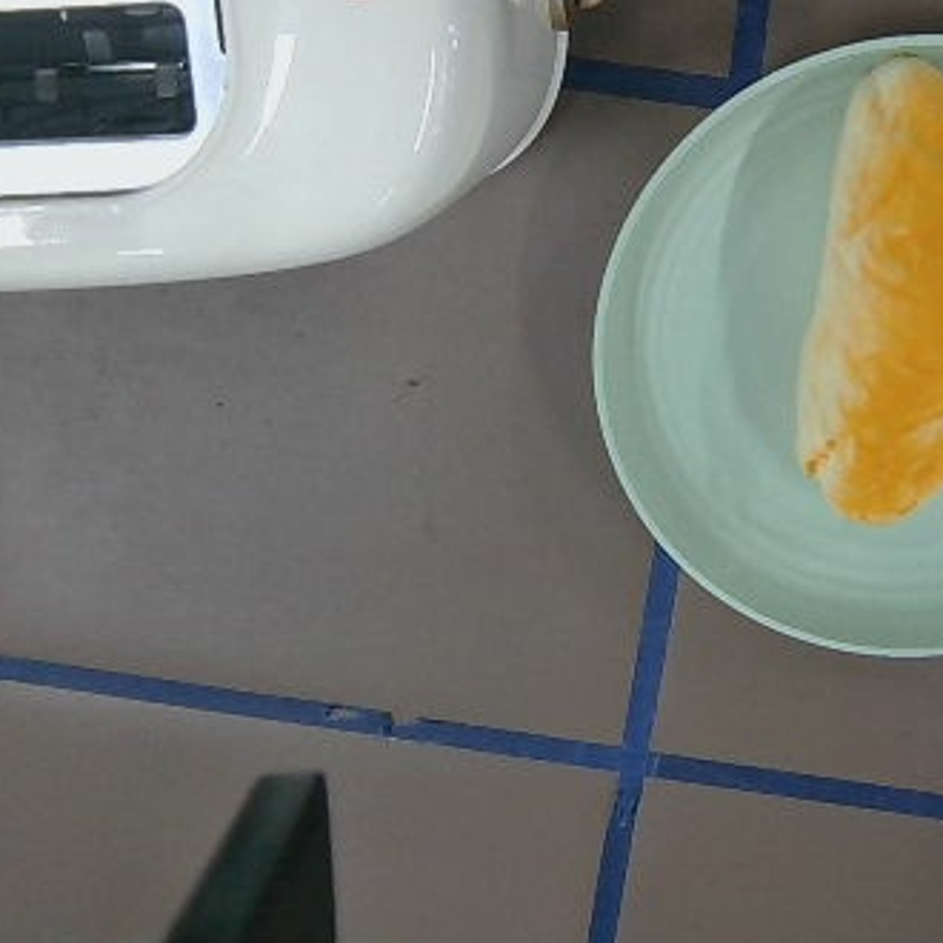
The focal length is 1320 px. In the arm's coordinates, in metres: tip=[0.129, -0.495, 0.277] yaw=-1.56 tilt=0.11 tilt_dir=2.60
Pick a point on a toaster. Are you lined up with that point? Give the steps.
Toaster: at (255, 70)
Spot straight below the gripper: (711, 339)
Error right in the image ≈ -0.090 m
Error up in the image ≈ 0.089 m
Image right, in the arm's axes = (cos(yaw), sin(yaw)) = (cos(-1.56), sin(-1.56)) = (0.011, -1.000)
Image up, in the arm's axes = (-sin(yaw), cos(yaw)) = (1.000, 0.011)
Move = error right × image right + error up × image up = -0.090 × (0.011, -1.000) + 0.089 × (1.000, 0.011) = (0.088, 0.091) m
Target = tip + move = (0.129, -0.495) + (0.088, 0.091) = (0.217, -0.404) m
Distance to move = √(0.088² + 0.091²) = 0.127 m
Lined up (within 0.02 m)? 0.127 ≥ 0.02, so no
